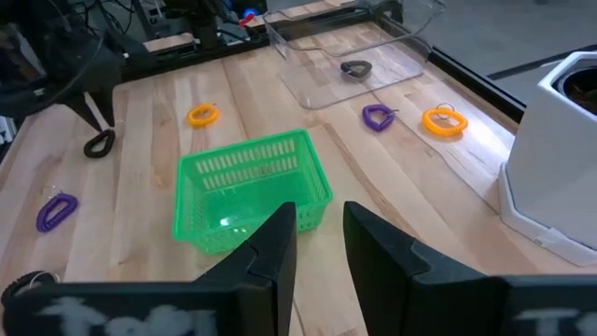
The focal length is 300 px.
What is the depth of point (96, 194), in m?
0.399
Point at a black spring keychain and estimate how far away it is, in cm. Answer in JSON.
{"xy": [108, 134], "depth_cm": 47.7}
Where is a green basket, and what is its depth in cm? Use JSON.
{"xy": [256, 174], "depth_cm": 37.9}
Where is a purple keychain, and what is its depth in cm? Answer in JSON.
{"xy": [47, 223], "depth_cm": 36.7}
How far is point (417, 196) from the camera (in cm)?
34.5
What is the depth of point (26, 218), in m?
0.381
